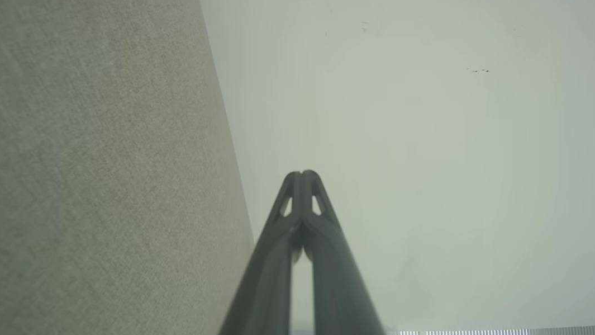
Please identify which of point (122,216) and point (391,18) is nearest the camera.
In the comparison between point (122,216) and point (391,18), the closer to the camera is point (122,216).
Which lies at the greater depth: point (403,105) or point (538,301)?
Depth comparison of point (403,105) and point (538,301): the farther is point (538,301).
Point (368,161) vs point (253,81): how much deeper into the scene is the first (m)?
The depth of point (368,161) exceeds that of point (253,81) by 0.113 m.
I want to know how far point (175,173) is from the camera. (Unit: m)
The distance from the camera to point (175,173) is 0.271 m.
